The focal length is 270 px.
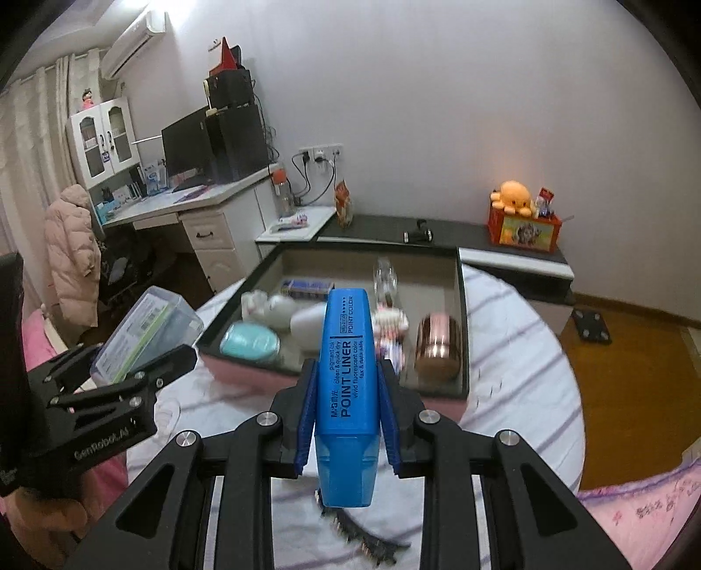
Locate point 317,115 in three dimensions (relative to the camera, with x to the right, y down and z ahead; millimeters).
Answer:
(-134, -921, 1109)

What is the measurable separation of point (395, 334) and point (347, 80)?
4.123 feet

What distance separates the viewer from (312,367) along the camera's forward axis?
10.4 centimetres

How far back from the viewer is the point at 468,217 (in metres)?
1.209

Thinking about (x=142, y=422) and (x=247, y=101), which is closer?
(x=142, y=422)

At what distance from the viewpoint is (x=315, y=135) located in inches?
46.69

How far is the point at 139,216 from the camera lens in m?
1.177

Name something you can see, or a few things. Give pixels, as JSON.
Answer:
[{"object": "clear box", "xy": [145, 333]}]

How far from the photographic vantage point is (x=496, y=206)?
95.1cm

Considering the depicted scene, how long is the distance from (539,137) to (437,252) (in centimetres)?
111.2

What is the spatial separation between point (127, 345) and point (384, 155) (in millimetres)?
1301

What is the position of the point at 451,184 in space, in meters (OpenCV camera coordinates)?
(0.507, -0.555, 1.139)

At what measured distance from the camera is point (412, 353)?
29.0 cm

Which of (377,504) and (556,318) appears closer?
(377,504)

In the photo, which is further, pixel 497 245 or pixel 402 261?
pixel 497 245

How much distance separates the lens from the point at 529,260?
36.36 inches

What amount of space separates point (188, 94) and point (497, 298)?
2011 millimetres

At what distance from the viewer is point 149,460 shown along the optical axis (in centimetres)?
20.2
